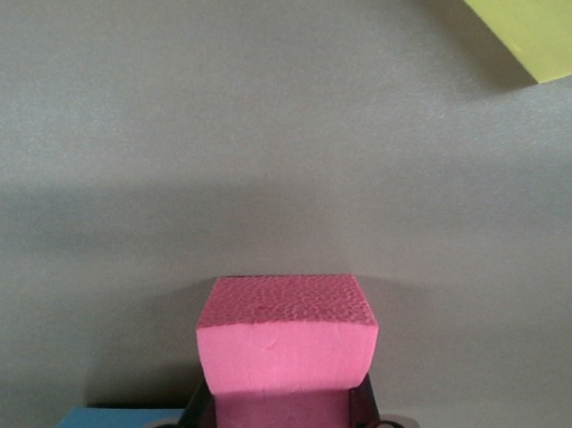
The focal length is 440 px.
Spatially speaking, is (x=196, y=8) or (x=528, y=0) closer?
(x=528, y=0)

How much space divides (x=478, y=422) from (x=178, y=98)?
7.94 inches

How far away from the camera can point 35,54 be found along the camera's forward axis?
0.610ft

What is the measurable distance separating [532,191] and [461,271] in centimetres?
4.6

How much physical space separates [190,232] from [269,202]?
37 millimetres

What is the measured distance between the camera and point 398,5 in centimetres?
17.5

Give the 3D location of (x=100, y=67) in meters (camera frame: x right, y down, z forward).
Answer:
(-0.076, -0.060, 0.185)

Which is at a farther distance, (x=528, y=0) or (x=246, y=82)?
(x=246, y=82)

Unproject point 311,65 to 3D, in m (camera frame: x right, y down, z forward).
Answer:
(0.011, -0.061, 0.180)

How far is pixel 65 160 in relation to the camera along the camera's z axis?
0.191 meters

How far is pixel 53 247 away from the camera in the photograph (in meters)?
0.197

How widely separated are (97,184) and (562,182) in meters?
0.201

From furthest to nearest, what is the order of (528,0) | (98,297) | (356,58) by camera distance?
(98,297) → (356,58) → (528,0)

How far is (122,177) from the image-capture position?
19.1cm

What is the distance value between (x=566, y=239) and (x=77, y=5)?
0.748 ft

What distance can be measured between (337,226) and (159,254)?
0.259ft

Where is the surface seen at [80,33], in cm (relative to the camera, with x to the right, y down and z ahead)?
(-8.3, -7.3, 18.4)

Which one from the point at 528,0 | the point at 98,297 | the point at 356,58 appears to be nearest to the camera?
the point at 528,0

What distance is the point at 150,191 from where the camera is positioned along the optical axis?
7.51 inches

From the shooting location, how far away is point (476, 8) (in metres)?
0.169

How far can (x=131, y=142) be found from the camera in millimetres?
189

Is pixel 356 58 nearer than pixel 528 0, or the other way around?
pixel 528 0

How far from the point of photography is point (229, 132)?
0.186 metres
